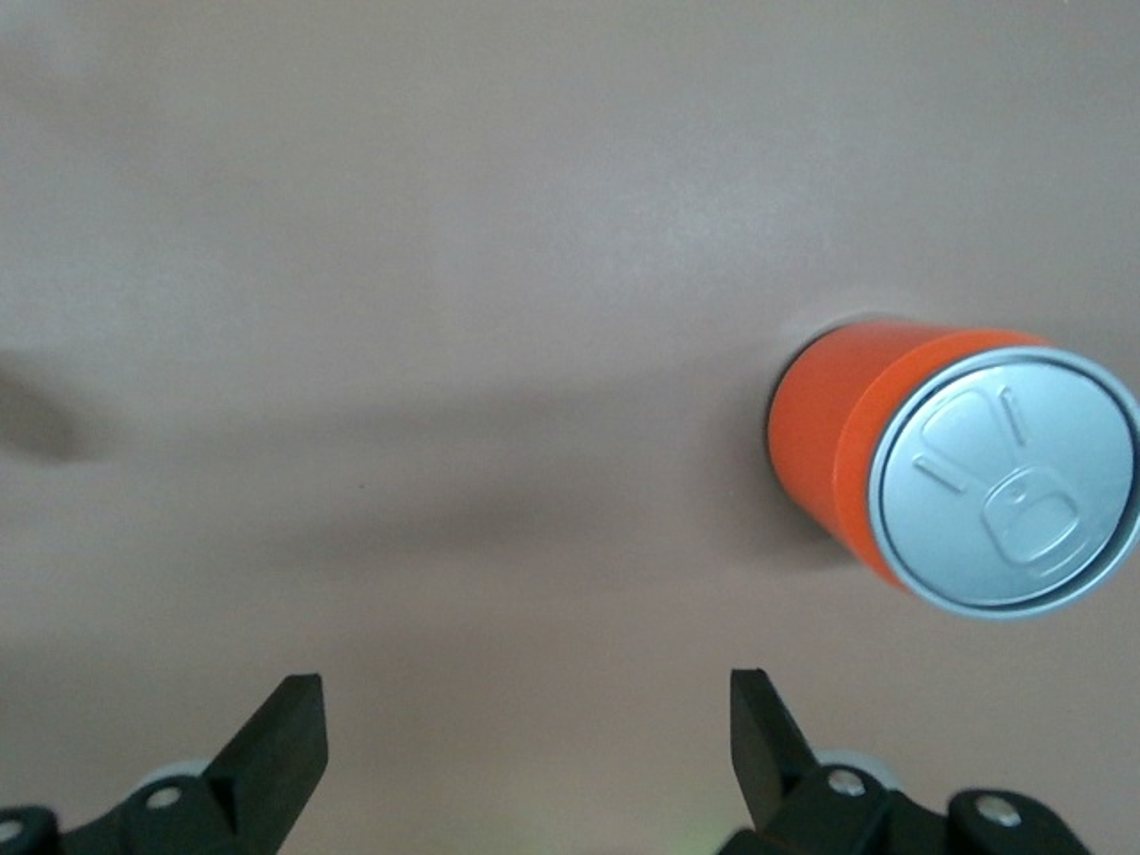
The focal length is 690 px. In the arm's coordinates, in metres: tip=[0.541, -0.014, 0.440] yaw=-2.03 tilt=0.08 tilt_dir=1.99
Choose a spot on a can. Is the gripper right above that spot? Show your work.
Can: at (944, 472)
Where the gripper would land: (581, 410)
Error right in the picture: about 0.217 m
Error up in the picture: about -0.008 m
Picture right, in the arm's axes = (cos(yaw), sin(yaw)) = (cos(-2.03), sin(-2.03)) = (-0.443, -0.896)
Picture up, in the arm's axes = (-sin(yaw), cos(yaw)) = (0.896, -0.443)
Move = error right * picture right + error up * picture up = 0.217 * (-0.443, -0.896) + (-0.008) * (0.896, -0.443) = (-0.103, -0.191) m
Goal = tip + move = (0.541, -0.014) + (-0.103, -0.191) = (0.438, -0.205) m
Distance to move = sqrt((-0.103)^2 + (-0.191)^2) = 0.217 m
Lined up (within 0.02 m)? 0.217 >= 0.02, so no
